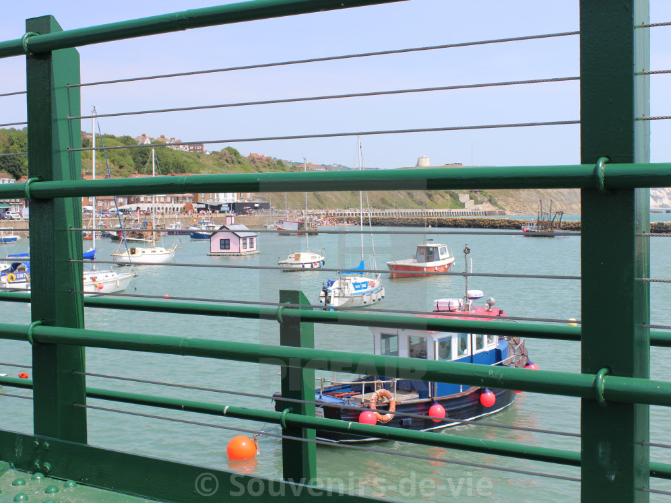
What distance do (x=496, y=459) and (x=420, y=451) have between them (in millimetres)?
1547

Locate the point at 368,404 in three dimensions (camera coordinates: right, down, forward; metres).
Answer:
(0.54, 2.55, 10.47)

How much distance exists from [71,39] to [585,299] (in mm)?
1507

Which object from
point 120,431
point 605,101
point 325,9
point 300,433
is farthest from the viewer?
point 120,431

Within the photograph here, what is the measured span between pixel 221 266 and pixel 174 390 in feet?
45.4

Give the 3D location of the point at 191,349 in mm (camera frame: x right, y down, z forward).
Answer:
(-349, 239, 1529)

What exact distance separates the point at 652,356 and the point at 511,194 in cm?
1220

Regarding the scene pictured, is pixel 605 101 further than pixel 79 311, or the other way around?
pixel 79 311

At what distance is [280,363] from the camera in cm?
145

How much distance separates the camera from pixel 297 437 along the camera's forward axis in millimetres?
1826

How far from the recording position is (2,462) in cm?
191

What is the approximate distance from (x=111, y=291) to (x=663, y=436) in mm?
23582

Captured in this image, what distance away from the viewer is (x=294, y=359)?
1432 millimetres

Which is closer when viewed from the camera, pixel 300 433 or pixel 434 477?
pixel 300 433

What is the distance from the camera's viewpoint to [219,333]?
21.2m

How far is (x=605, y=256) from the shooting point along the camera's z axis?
1.17 m

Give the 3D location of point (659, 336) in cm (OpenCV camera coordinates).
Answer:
(83, 22, 159)

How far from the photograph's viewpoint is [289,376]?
1985 millimetres

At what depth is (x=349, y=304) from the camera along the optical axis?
1895 cm

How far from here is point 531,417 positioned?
522 inches

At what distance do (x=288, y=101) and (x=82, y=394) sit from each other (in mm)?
1076

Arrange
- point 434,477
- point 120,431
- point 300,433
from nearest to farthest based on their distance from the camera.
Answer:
point 300,433
point 434,477
point 120,431

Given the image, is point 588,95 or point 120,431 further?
point 120,431
